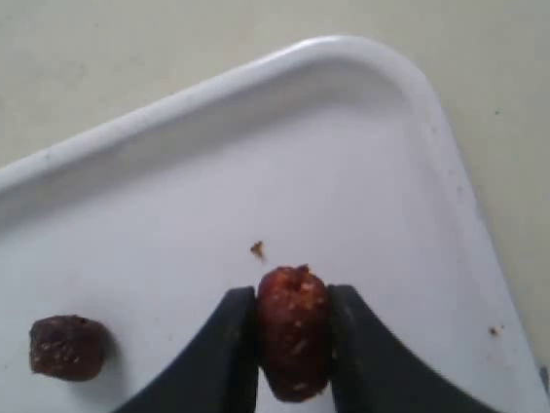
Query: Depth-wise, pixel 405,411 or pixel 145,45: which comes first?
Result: Pixel 405,411.
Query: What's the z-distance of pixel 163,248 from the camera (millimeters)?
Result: Roughly 161 mm.
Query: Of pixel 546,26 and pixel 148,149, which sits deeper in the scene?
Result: Pixel 148,149 lies farther out.
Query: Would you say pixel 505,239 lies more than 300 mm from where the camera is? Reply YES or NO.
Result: NO
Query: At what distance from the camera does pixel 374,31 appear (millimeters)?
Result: Maybe 139 mm.
